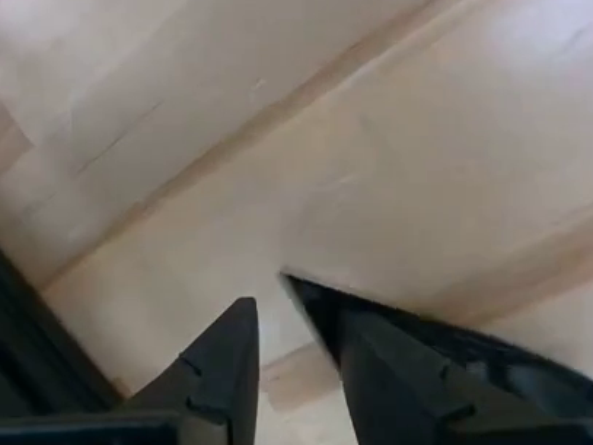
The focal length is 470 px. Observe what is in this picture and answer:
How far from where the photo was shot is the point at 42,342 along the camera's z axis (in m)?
0.14

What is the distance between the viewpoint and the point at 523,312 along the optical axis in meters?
0.12

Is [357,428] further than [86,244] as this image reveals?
No

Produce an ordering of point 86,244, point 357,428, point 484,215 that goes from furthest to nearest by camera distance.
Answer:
1. point 86,244
2. point 484,215
3. point 357,428

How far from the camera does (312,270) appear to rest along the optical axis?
0.408 ft

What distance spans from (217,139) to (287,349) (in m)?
0.06

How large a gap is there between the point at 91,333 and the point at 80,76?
0.08 meters

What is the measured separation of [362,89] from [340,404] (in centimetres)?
8.8

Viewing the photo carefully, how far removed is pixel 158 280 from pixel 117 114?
0.05 m

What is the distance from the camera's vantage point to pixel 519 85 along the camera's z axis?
0.10m

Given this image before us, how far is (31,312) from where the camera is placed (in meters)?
0.14

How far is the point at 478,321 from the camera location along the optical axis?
0.399 ft

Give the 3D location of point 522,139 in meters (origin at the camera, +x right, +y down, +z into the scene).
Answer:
(0.048, -0.018, 0.106)

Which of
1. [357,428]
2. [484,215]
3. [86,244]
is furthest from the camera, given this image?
[86,244]

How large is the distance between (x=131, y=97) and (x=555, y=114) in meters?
0.10

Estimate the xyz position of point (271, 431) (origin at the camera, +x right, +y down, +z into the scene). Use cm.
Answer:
(-0.8, 6.5, 14.5)

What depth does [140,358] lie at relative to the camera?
14.4 cm

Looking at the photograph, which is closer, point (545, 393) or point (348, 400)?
point (348, 400)

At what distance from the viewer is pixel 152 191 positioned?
12.4 centimetres

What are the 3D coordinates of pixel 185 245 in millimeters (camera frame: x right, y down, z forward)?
(-31, 6, 128)

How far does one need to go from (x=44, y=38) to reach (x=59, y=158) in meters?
0.03

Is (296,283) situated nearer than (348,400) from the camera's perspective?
No

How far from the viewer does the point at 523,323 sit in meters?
0.12
